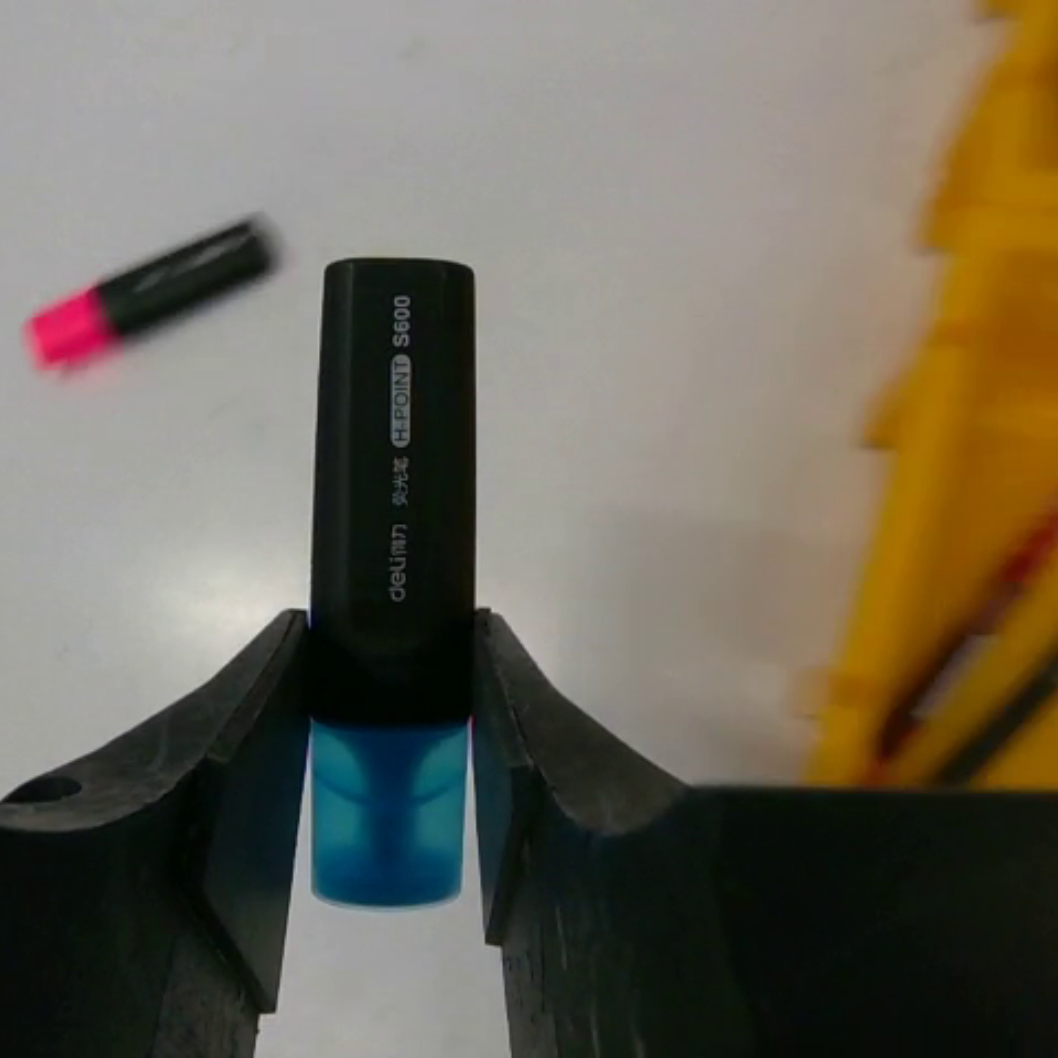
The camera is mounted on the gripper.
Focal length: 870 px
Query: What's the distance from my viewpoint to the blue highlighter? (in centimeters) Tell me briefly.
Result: 13.6 cm, roughly.
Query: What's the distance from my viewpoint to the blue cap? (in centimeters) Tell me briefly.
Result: 13.3 cm, roughly.
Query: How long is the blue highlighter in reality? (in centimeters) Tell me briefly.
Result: Around 10.2 cm, longest side.
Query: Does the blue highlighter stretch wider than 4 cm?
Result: No.
